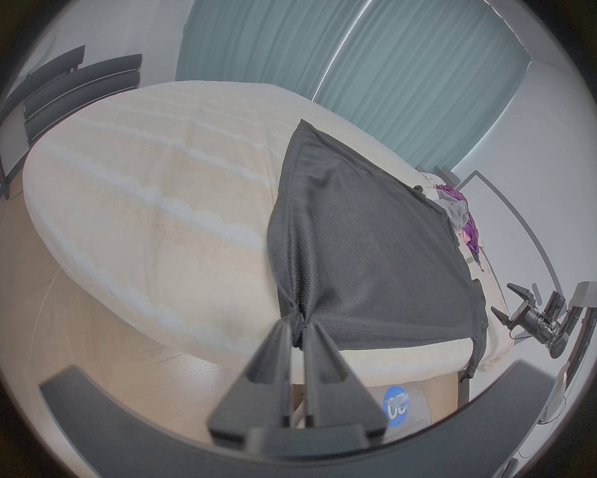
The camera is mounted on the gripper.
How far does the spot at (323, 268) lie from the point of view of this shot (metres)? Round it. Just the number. 0.13
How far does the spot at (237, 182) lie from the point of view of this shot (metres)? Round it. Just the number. 0.15
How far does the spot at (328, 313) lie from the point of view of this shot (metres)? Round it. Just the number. 0.11
